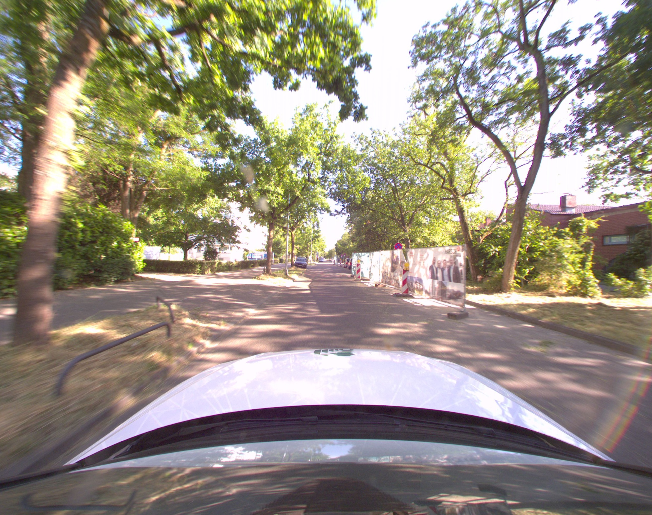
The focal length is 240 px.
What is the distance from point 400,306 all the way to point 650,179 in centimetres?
1270

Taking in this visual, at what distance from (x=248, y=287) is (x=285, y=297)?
2584 millimetres

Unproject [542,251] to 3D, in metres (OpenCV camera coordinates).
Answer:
(9.73, -0.19, 11.19)

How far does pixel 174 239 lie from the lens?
2126cm

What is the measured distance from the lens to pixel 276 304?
808cm

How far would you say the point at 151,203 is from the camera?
1418 centimetres

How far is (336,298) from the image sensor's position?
30.3 feet

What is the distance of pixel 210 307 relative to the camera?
7.11 m

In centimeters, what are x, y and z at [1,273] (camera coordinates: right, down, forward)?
(-859, 44, 636)

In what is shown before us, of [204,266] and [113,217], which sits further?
[204,266]

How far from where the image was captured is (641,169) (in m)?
11.7

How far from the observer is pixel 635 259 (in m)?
17.3

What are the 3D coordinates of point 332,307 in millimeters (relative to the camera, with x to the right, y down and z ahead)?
(50, 1575, 7621)

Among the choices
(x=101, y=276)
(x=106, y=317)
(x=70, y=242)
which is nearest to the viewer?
(x=106, y=317)

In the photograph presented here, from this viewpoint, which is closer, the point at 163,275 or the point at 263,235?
the point at 163,275

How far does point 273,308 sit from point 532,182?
10217mm

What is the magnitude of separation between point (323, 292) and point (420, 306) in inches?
178

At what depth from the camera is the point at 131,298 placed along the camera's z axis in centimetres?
747

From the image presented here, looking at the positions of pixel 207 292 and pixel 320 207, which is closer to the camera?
pixel 207 292

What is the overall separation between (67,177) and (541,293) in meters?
14.3

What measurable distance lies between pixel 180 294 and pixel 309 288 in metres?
5.68

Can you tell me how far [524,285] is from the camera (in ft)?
42.1

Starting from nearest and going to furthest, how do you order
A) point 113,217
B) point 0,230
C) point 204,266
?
point 0,230
point 113,217
point 204,266
